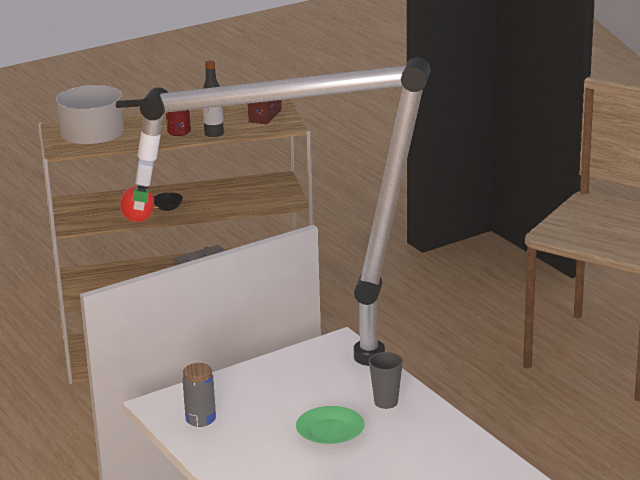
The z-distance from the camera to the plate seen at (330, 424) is 3.47 m.
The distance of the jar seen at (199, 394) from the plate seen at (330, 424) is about 0.30 m.
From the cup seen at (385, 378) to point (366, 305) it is 0.22 m.
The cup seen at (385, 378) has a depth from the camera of 3.48 m.
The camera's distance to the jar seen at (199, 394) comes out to 3.44 m.
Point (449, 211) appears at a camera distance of 5.75 m.
